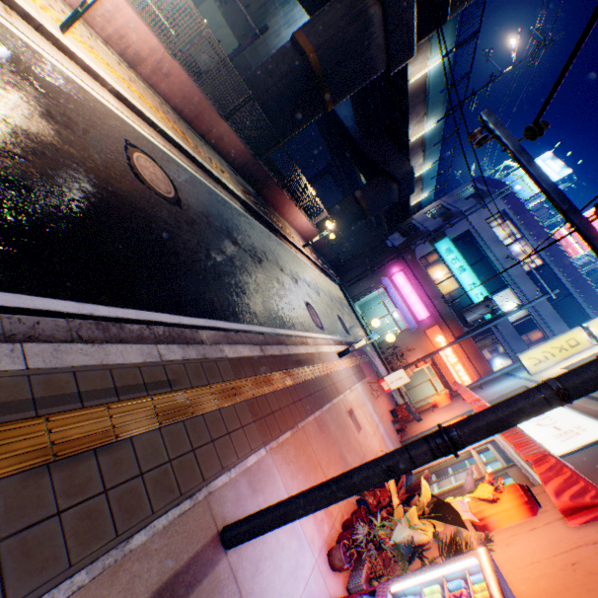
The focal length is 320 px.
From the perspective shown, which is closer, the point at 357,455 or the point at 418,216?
the point at 357,455

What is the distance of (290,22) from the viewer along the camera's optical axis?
19.9 meters

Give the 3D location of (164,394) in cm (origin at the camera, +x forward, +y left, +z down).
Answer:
(346, 147, 104)

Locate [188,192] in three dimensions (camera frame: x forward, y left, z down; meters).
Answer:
(7.98, 2.76, -2.66)

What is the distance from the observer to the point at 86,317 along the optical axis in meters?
3.39

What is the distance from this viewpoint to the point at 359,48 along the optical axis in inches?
501

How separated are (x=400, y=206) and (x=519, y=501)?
34.5 m

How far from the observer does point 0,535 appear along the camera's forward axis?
184 centimetres

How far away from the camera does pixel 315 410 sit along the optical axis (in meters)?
7.02

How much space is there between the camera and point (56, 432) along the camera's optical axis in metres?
2.36

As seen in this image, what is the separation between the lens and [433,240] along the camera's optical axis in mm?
26991

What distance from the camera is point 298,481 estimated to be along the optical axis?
488 centimetres

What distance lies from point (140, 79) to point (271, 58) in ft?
21.0

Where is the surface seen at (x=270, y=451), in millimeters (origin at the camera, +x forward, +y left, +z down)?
(4659, 412, 2253)

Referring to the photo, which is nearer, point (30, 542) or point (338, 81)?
point (30, 542)

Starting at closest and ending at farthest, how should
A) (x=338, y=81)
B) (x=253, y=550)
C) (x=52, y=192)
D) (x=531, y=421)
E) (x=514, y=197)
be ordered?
(x=253, y=550), (x=52, y=192), (x=531, y=421), (x=338, y=81), (x=514, y=197)

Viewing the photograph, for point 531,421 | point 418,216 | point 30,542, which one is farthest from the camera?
point 418,216

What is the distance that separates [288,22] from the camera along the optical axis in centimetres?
1986

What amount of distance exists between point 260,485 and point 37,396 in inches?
109

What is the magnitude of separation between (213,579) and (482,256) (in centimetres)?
2897

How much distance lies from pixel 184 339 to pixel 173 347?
2.01ft

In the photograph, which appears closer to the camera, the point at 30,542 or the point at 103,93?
the point at 30,542

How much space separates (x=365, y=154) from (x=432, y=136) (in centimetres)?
495
